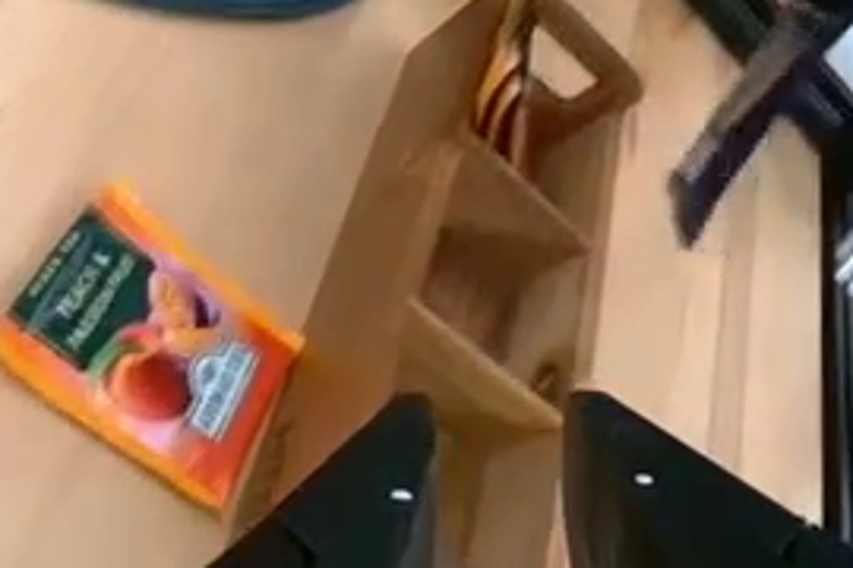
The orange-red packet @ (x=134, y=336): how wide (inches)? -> 3.0
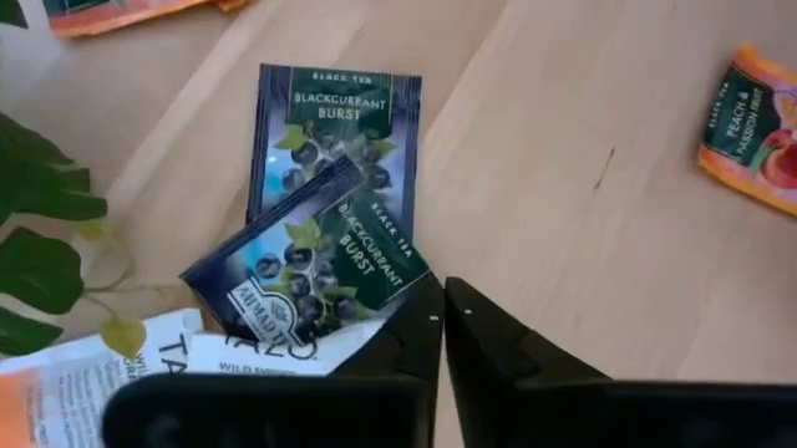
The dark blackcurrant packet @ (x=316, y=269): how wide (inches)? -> 2.0
